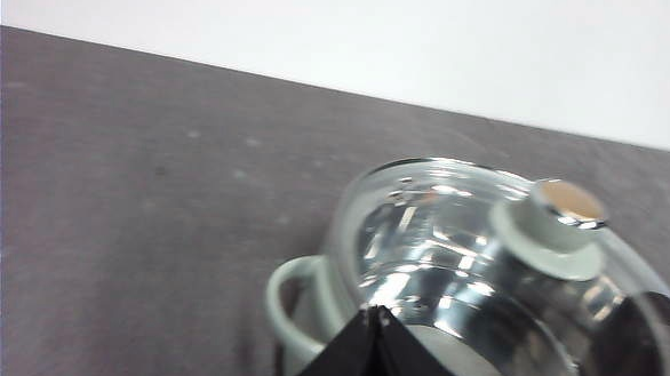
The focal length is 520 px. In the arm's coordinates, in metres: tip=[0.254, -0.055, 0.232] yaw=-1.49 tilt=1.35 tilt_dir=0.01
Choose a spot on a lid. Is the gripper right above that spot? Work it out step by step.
Lid: pixel (503, 285)
Going straight down, the gripper lands: below the picture
Error right in the picture ≈ 0.144 m
Error up in the picture ≈ 0.207 m
Picture right, in the arm's axes = (cos(yaw), sin(yaw)) = (cos(-1.49), sin(-1.49)) = (0.081, -0.997)
Picture up, in the arm's axes = (-sin(yaw), cos(yaw)) = (0.997, 0.081)
Move = error right × picture right + error up × picture up = 0.144 × (0.081, -0.997) + 0.207 × (0.997, 0.081) = (0.218, -0.127) m
Goal = tip + move = (0.254, -0.055) + (0.218, -0.127) = (0.472, -0.182) m
Distance to move = √(0.218² + (-0.127)²) = 0.252 m
Lined up (within 0.02 m)? 0.252 ≥ 0.02, so no
